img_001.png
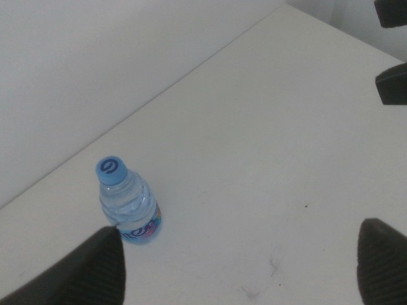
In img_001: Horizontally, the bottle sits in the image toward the left.
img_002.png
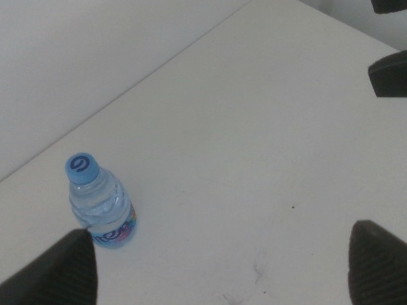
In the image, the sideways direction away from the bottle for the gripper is right.
